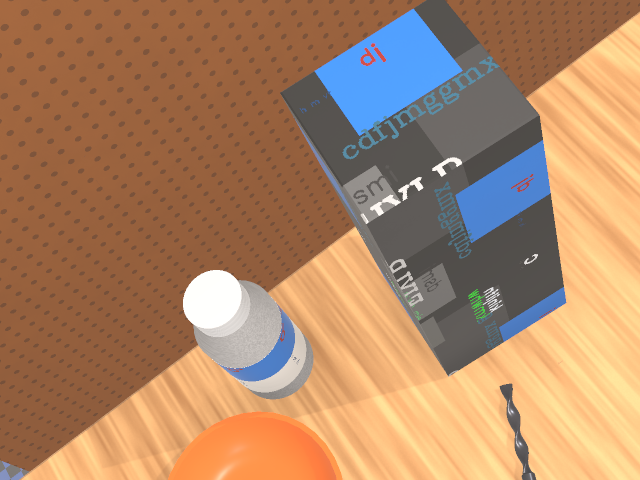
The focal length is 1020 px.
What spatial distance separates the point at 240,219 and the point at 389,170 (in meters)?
0.692

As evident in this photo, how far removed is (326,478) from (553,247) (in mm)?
170

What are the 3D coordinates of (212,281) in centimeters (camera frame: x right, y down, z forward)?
(-5.2, 2.0, 49.3)

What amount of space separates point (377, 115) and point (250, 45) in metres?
0.507

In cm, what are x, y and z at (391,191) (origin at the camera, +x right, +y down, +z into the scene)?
(2.6, -1.8, 37.5)

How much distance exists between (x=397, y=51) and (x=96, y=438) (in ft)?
1.027

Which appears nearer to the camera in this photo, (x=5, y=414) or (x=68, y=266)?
(x=68, y=266)

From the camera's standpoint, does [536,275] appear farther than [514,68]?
No

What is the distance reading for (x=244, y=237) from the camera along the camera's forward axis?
1.091 meters

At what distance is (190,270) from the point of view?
1.078m

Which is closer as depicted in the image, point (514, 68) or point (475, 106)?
point (475, 106)

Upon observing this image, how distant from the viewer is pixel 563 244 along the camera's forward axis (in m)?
0.562

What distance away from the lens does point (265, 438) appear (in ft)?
1.812

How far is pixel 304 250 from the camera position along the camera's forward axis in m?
1.185

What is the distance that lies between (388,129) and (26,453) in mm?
901

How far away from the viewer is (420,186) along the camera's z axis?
37.2cm

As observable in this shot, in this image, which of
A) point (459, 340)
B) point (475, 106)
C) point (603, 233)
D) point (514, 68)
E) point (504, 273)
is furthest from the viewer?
point (514, 68)

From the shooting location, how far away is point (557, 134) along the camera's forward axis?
590 millimetres

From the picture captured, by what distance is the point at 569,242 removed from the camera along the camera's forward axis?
1.844ft

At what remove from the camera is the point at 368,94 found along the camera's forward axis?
0.394m

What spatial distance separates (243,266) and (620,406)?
66.1cm

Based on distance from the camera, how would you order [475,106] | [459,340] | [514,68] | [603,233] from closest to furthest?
[475,106] → [459,340] → [603,233] → [514,68]

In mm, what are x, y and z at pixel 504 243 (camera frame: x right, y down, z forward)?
(81, 2, 447)
